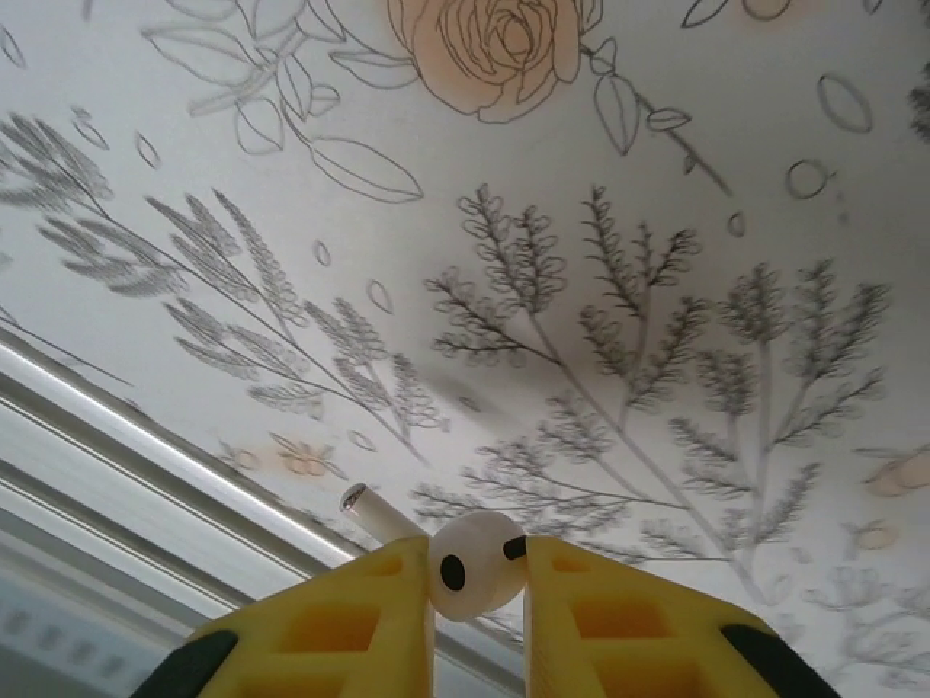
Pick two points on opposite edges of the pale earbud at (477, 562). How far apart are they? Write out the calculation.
Real span ≈ 1.5 cm
Opposite edges: (477, 512), (477, 615)
Span in the image = 615 − 512 = 103 px
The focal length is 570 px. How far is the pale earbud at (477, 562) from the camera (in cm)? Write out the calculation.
Distance = focal length × real span ÷ span in the image = 570 × 1.5 ÷ 103 = 8.3 cm
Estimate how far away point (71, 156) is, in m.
0.101
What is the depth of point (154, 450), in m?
0.138
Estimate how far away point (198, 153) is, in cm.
9.9
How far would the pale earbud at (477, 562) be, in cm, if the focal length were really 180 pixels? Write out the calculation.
Distance = focal length × real span ÷ span in the image = 180 × 1.5 ÷ 103 = 2.6 cm
